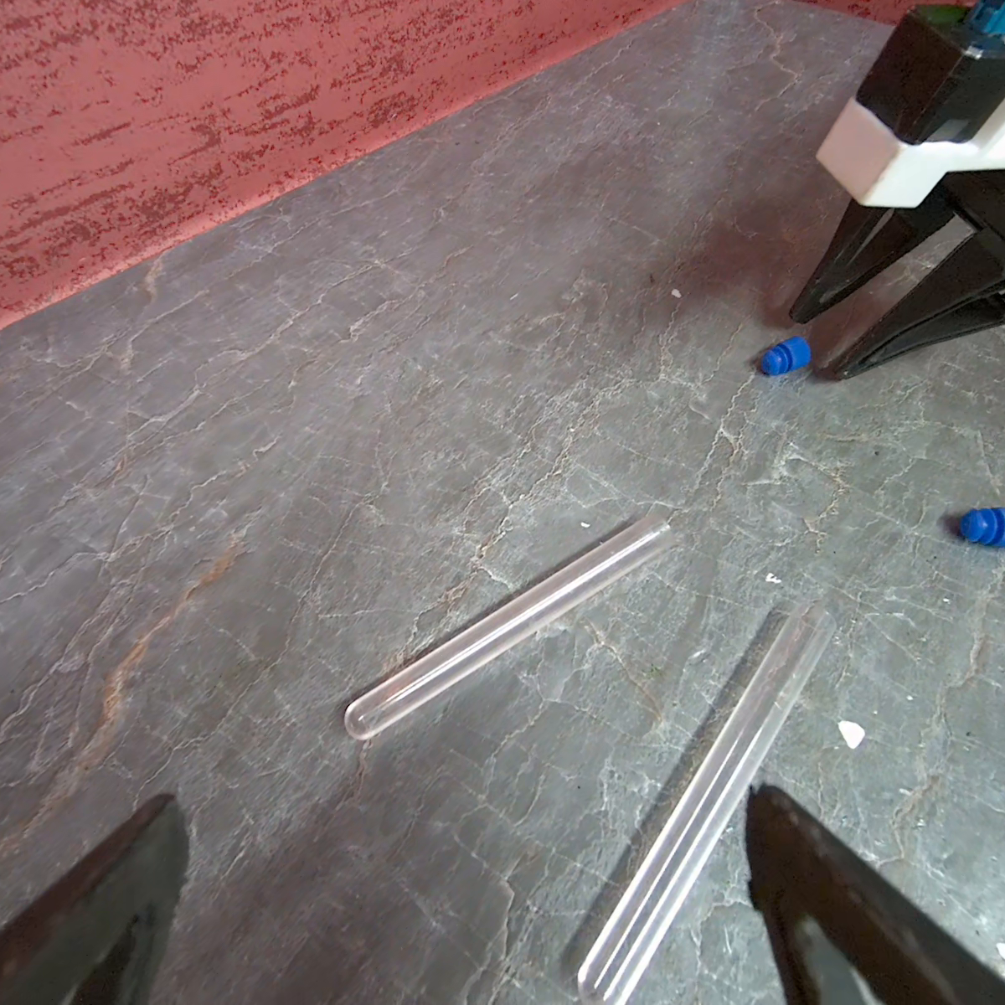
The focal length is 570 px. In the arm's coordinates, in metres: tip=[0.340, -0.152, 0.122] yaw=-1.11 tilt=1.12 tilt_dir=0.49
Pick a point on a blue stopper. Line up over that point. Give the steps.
Blue stopper: pixel (1004, 528)
Going straight down, the gripper lands at: (493, 885)
Offset right in the image: about 0.217 m
Offset up in the image: about 0.114 m
Image right, in the arm's axes = (cos(yaw), sin(yaw)) = (cos(-1.11), sin(-1.11)) = (0.445, -0.896)
Image up, in the arm's axes = (-sin(yaw), cos(yaw)) = (0.896, 0.445)
Move = offset right * image right + offset up * image up = 0.217 * (0.445, -0.896) + 0.114 * (0.896, 0.445) = (0.199, -0.144) m
Target = tip + move = (0.340, -0.152) + (0.199, -0.144) = (0.539, -0.296) m
Distance to move = sqrt(0.199^2 + (-0.144)^2) = 0.246 m
Already lined up (within 0.02 m)? 0.246 >= 0.02, so no
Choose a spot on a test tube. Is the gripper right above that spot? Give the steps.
Test tube: pixel (636, 542)
Going straight down, the gripper lands at: (493, 885)
Offset right in the image: about 0.067 m
Offset up in the image: about 0.116 m
Image right, in the arm's axes = (cos(yaw), sin(yaw)) = (cos(-1.11), sin(-1.11)) = (0.445, -0.896)
Image up, in the arm's axes = (-sin(yaw), cos(yaw)) = (0.896, 0.445)
Move = offset right * image right + offset up * image up = 0.067 * (0.445, -0.896) + 0.116 * (0.896, 0.445) = (0.134, -0.008) m
Target = tip + move = (0.340, -0.152) + (0.134, -0.008) = (0.474, -0.160) m
Distance to move = sqrt(0.134^2 + (-0.008)^2) = 0.134 m
Lined up (within 0.02 m)? 0.134 >= 0.02, so no
